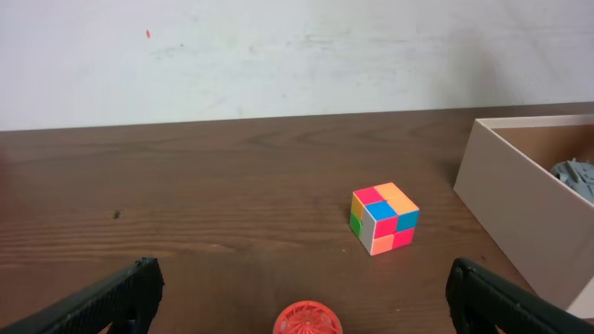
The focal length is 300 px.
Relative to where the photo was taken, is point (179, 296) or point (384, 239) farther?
point (384, 239)

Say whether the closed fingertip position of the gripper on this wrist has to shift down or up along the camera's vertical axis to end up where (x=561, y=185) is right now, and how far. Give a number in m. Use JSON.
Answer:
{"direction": "up", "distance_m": 0.020}

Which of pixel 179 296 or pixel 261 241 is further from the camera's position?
pixel 261 241

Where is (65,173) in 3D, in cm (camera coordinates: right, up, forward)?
(-35.7, -1.0, 45.5)

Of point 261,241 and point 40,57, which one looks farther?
point 40,57

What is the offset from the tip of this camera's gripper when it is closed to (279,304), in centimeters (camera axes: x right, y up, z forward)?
(-1.7, -8.8, 17.2)

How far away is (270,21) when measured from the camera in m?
0.52

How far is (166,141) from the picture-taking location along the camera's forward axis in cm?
53.7

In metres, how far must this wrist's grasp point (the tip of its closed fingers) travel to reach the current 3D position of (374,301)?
0.20

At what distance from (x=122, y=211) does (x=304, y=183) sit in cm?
23.7

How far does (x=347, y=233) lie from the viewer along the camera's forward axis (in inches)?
13.32

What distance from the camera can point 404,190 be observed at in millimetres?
403

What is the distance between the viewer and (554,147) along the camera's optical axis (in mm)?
369

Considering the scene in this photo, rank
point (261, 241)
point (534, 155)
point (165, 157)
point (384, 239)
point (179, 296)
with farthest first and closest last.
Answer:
point (165, 157) > point (534, 155) > point (261, 241) > point (384, 239) > point (179, 296)

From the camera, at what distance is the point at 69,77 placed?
54.1 centimetres

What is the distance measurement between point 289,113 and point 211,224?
320mm

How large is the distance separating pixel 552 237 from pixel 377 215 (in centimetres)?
14.2

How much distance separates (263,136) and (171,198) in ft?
0.66

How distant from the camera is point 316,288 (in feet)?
0.92

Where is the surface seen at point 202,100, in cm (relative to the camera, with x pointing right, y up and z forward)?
(-18.7, 13.0, 58.3)

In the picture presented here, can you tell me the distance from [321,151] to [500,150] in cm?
25.3

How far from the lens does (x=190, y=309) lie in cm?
26.5

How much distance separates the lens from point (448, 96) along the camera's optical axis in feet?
2.03

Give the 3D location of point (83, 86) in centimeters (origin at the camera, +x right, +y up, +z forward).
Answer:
(-39.9, 15.0, 55.1)

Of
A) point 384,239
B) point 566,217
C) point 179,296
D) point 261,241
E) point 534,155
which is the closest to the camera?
point 566,217

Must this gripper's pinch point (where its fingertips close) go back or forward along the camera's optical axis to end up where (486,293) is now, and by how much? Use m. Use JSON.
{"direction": "back", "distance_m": 0.017}

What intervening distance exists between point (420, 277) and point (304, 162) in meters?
0.24
